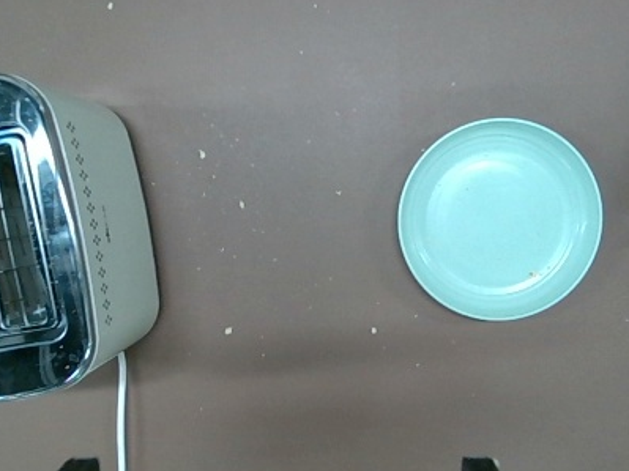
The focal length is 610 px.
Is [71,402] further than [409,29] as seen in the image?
Yes

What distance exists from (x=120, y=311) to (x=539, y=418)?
0.43 m

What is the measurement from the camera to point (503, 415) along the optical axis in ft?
2.08

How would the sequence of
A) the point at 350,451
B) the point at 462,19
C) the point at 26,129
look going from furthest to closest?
the point at 350,451
the point at 462,19
the point at 26,129

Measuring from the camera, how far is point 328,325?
25.04 inches

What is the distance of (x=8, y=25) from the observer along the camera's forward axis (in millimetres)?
632

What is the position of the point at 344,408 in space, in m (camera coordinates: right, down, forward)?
(0.032, 0.183, 0.642)

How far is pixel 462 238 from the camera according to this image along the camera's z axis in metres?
0.61

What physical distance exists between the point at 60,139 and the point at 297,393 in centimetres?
34.6

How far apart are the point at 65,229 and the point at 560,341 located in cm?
48.3

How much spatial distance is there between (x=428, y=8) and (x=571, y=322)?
1.147ft

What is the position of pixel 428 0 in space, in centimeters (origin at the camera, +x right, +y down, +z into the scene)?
(11.3, -23.4, 60.6)

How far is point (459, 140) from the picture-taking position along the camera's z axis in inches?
23.72

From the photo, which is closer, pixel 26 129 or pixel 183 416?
pixel 26 129

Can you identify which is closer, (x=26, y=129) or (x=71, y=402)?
(x=26, y=129)

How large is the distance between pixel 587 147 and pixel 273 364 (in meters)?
0.39

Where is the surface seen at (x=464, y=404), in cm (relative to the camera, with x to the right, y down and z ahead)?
(15.7, 17.6, 63.4)

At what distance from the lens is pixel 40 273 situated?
0.46 meters

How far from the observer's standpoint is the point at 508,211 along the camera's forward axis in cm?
60.9

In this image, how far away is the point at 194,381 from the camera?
25.55 inches

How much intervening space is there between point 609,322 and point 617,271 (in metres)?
0.05

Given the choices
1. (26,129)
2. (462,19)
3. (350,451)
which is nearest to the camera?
(26,129)

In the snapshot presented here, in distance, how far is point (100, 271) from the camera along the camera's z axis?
490 mm
